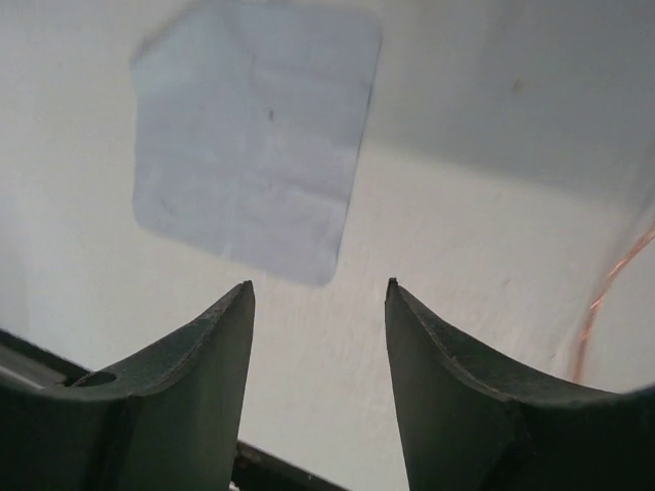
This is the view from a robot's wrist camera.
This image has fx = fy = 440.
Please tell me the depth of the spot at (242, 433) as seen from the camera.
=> Approx. 0.297 m
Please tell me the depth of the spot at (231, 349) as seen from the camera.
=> Approx. 0.111 m
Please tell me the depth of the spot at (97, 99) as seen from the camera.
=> Approx. 0.262 m
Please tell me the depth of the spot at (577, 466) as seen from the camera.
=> Approx. 0.044 m
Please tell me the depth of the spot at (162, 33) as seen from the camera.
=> Approx. 0.235 m
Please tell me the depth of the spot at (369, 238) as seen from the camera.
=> Approx. 0.226 m
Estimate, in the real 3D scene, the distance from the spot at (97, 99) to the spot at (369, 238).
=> Approx. 0.184 m
